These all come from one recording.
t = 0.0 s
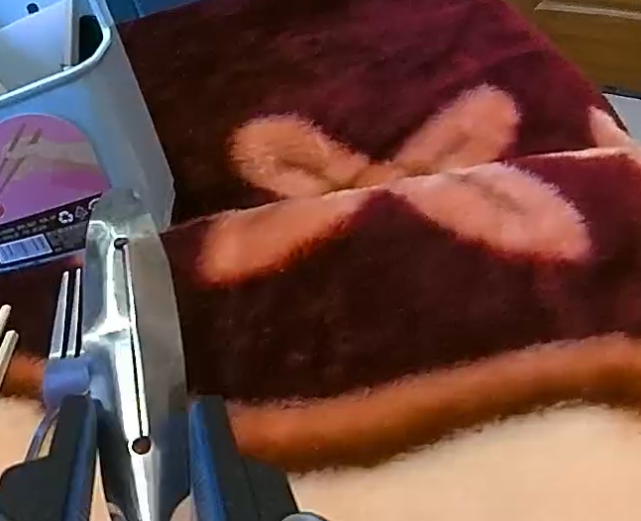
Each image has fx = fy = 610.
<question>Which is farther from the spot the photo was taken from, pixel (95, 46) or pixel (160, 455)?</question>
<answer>Pixel (95, 46).</answer>
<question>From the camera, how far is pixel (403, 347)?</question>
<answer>0.18 m.</answer>
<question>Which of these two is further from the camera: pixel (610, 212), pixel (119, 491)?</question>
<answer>Pixel (610, 212).</answer>
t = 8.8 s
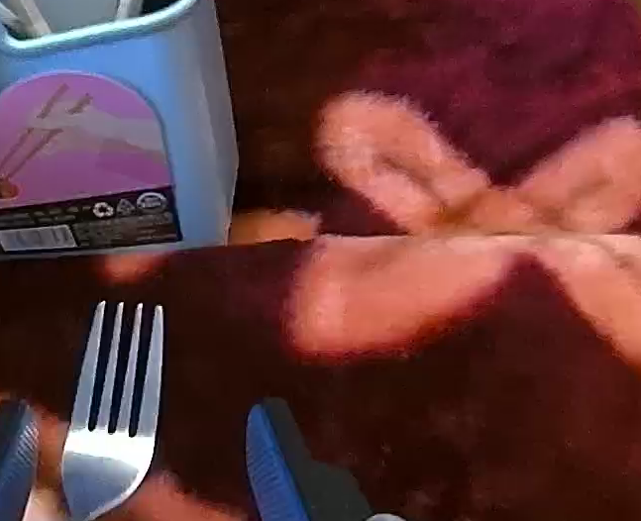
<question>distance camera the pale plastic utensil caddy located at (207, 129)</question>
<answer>0.17 m.</answer>
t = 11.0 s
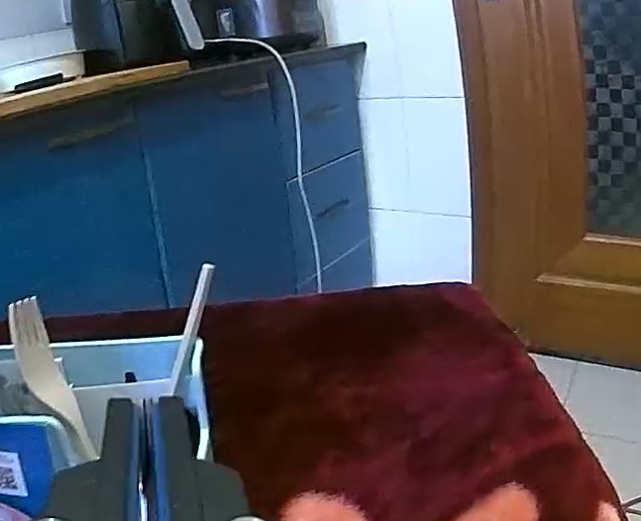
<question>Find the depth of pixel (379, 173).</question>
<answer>1.61 m.</answer>
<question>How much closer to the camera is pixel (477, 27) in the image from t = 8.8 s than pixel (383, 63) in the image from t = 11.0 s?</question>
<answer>1.23 m.</answer>
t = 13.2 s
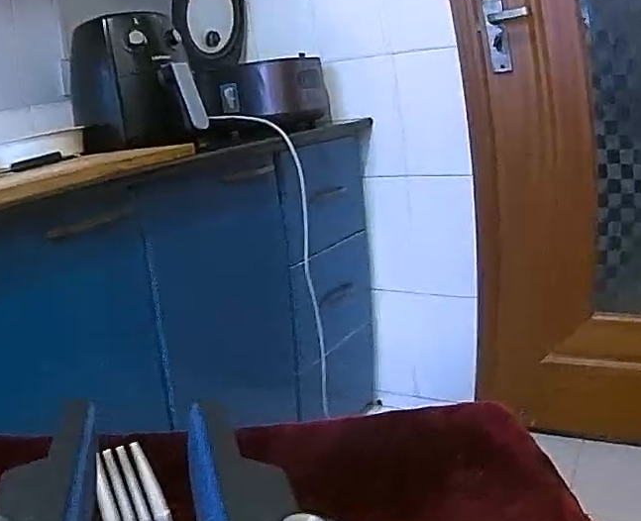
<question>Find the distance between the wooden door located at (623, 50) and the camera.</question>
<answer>1.14 m.</answer>
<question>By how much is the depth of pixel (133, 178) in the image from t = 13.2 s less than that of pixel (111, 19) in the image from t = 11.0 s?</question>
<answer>0.26 m.</answer>
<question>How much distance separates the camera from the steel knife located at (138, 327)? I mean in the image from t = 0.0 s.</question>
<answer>0.13 m.</answer>
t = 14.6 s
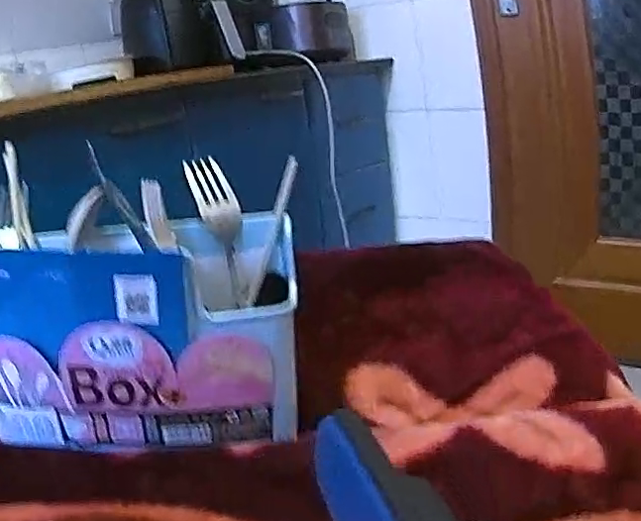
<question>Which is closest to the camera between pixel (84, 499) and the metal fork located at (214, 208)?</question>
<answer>Pixel (84, 499).</answer>
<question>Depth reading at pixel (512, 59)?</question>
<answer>1.41 m.</answer>
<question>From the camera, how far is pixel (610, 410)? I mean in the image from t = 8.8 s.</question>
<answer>0.14 m.</answer>
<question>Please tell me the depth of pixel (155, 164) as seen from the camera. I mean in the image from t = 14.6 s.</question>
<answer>0.97 m.</answer>
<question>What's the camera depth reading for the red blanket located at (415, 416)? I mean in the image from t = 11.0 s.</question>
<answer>0.37 m.</answer>
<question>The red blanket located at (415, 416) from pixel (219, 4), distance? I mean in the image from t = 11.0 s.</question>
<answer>1.25 m.</answer>
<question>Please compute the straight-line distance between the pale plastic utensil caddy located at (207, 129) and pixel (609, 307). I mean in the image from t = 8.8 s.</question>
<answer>0.13 m.</answer>
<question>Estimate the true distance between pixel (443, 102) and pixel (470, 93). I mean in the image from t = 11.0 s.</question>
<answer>0.09 m.</answer>
